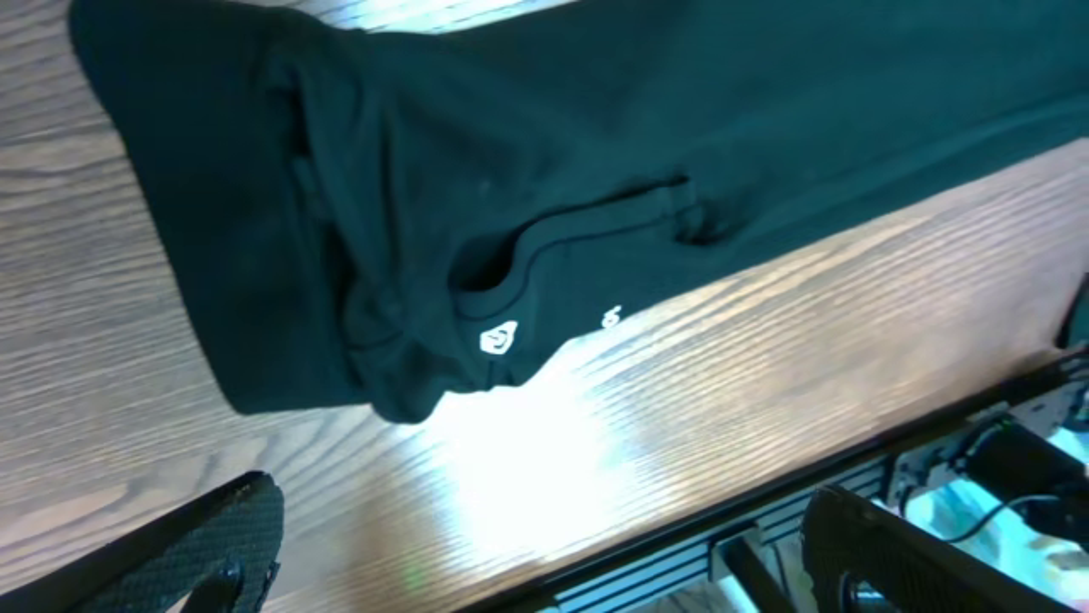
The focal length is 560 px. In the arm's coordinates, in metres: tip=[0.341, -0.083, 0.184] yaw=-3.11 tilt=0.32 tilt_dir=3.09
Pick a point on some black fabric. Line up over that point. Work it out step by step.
Black fabric: pixel (436, 196)
Going straight down, the gripper lands at: (417, 206)
Gap right in the image ≈ 0.008 m
Gap up in the image ≈ 0.004 m
Image right, in the arm's axes = (cos(yaw), sin(yaw)) = (cos(-3.11), sin(-3.11)) = (-1.000, -0.032)
Image up, in the arm's axes = (-sin(yaw), cos(yaw)) = (0.032, -1.000)
Move = gap right × image right + gap up × image up = 0.008 × (-1.000, -0.032) + 0.004 × (0.032, -1.000) = (-0.008, -0.004) m
Target = tip + move = (0.341, -0.083) + (-0.008, -0.004) = (0.333, -0.087) m
Length of the move = √((-0.008)² + (-0.004)²) = 0.009 m
Lined up before the move (within 0.02 m)? 0.009 < 0.02, so yes
